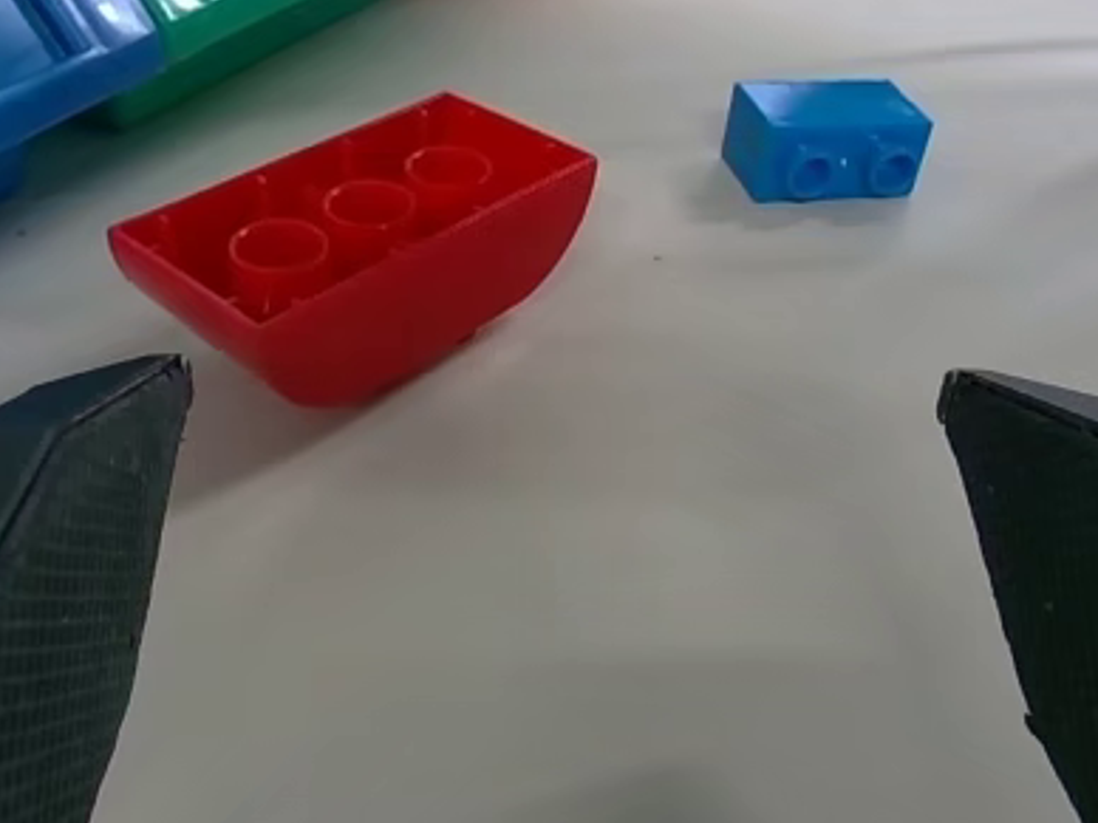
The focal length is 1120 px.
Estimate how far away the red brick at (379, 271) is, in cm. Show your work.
Actual size ≈ 3.7 cm
Endpoints: (326, 138), (420, 372)
Size in pixels = √((420 − 326)² + (372 − 138)²) = 252 px
Distance = focal length × actual size / size in pixels = 1120 × 3.7 / 252 = 16.4 cm
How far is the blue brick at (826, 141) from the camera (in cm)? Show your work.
Actual size ≈ 3.8 cm
Endpoints: (723, 141), (929, 141)
Size in pixels = 929 − 723 = 206 px
Distance = focal length × actual size / size in pixels = 1120 × 3.8 / 206 = 20.7 cm
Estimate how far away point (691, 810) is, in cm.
10.9
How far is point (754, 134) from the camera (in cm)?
21.0
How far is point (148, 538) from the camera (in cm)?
9.2
